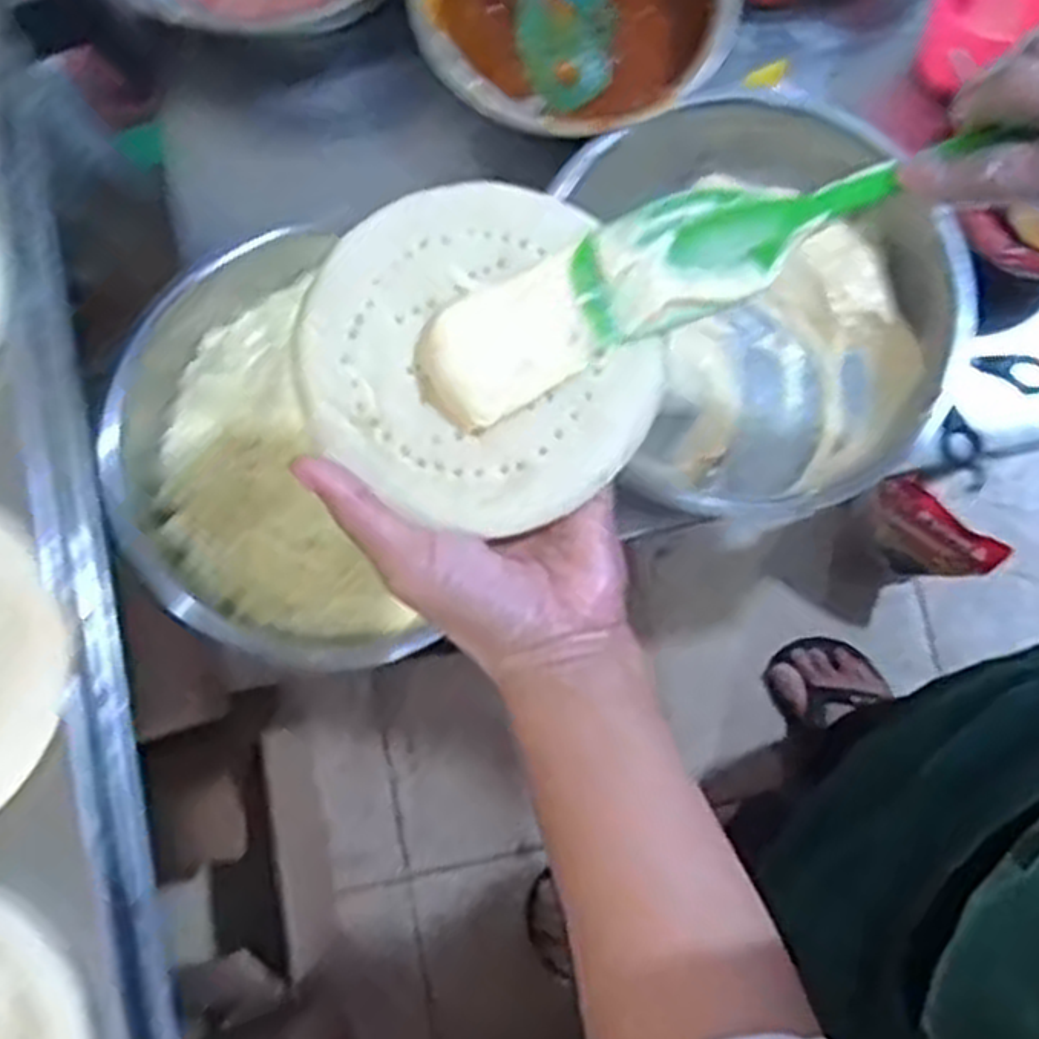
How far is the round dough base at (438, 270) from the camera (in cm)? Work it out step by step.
Opposite edges: (294, 361), (661, 361)
Actual span: about 14.7 cm
Apparent span = 661 - 294 = 367 px
Focal length: about 1170 px
Distance from the camera = focal length * actual span / apparent span = 1170 * 14.7 / 367 = 46.9 cm
